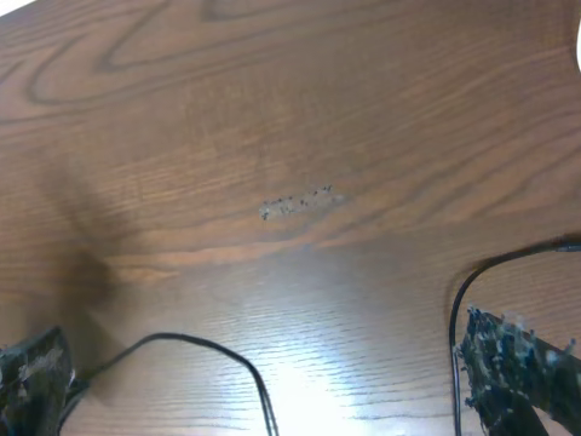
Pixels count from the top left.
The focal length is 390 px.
Q1. From this vantage point, how far off is the point at (101, 44)? Reply in plain English.
A1. The camera depth at the point at (101, 44) is 16.6 in.

Q2. 11 in: is the point at (57, 19) farther than that from the camera?
A2. yes

Q3. What's the length of the vector from the point at (455, 401) to the point at (184, 144)? Reply in plain English.
A3. The direct distance between the point at (455, 401) and the point at (184, 144) works out to 13.9 in.

Q4. Which is farther away in this picture, the point at (470, 58) or the point at (82, 309)? Reply in plain English.
A4. In terms of distance to the camera, between the point at (470, 58) and the point at (82, 309) the larger belongs to the point at (82, 309).

